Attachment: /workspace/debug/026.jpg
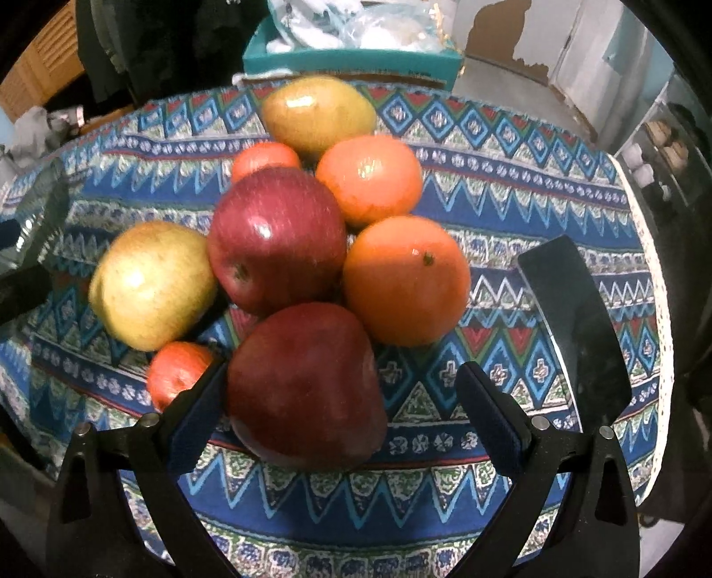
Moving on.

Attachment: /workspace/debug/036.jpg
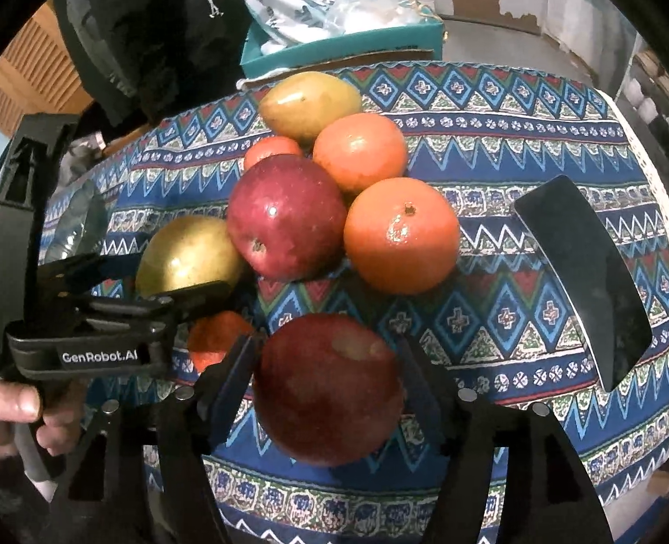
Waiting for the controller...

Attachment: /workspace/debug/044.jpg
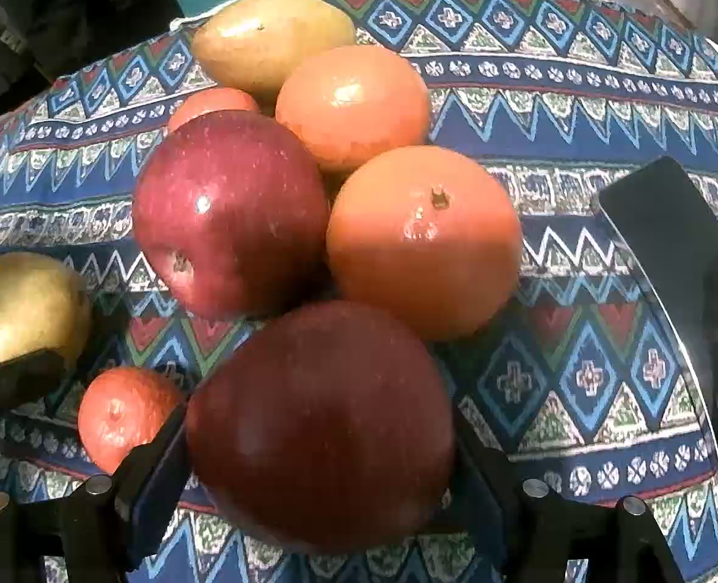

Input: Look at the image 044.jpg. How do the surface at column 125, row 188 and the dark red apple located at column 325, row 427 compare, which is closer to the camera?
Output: The dark red apple located at column 325, row 427
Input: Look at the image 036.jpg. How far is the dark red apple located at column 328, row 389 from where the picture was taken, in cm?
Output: 9.6 centimeters
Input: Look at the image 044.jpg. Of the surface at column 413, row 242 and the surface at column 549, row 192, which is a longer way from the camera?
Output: The surface at column 549, row 192
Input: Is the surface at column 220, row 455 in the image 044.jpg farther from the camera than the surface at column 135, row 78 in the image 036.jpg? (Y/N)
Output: N
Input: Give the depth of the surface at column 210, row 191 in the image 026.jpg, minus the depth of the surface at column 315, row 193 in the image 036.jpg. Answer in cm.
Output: 5.0 centimeters
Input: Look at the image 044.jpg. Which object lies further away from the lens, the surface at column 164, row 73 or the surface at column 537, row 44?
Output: The surface at column 164, row 73
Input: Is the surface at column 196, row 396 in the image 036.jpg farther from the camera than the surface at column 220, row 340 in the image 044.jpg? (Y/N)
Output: N
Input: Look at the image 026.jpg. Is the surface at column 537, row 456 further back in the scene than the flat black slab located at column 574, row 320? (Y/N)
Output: N
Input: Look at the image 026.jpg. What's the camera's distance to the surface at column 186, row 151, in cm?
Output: 19.7 centimeters
